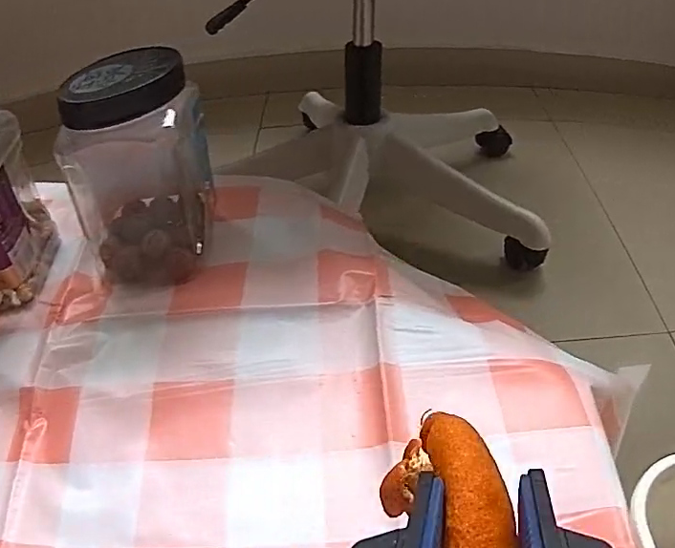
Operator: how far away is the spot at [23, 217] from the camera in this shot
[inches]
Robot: About 17.0 in
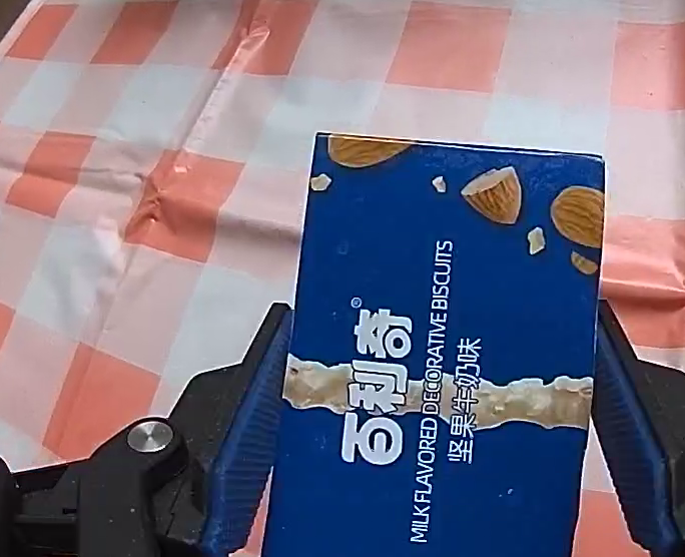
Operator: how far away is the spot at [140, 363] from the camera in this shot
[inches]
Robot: About 10.8 in
